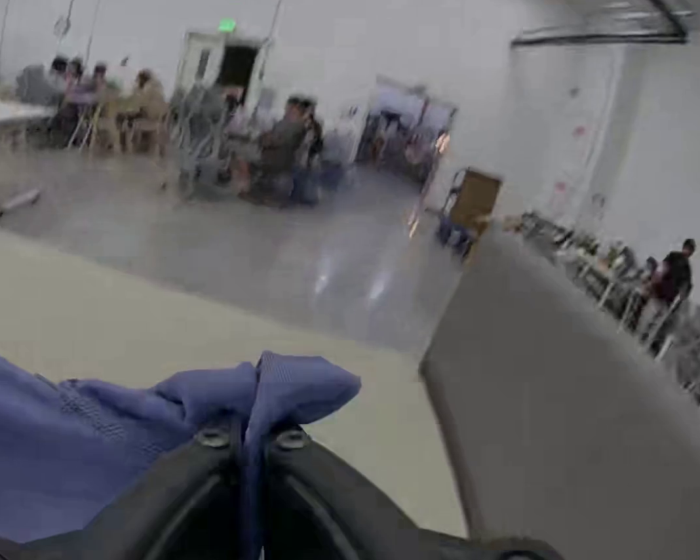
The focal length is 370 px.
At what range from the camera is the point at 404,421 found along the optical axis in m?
0.986

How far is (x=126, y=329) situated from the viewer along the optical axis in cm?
86.9

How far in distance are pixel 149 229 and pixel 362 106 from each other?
4870 millimetres

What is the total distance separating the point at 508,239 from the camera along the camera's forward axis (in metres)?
0.983

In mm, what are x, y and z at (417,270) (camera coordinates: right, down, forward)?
(722, -95, 3951)

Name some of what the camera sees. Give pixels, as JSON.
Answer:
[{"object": "shirt", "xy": [3, 419]}]

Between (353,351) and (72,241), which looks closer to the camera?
(353,351)

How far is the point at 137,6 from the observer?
182.47 inches

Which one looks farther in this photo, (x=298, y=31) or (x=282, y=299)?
(x=298, y=31)

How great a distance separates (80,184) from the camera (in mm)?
2810

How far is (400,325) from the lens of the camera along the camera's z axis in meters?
2.735

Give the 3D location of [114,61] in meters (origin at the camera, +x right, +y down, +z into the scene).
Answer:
(-4.054, -4.032, 4.989)

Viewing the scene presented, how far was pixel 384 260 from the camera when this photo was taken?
12.677ft

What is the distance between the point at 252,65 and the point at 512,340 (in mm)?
6376

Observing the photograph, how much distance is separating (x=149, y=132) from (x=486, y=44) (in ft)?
20.064

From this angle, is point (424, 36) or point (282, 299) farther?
point (424, 36)

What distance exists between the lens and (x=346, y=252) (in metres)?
3.688

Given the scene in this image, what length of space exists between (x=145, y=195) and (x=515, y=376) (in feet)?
11.368
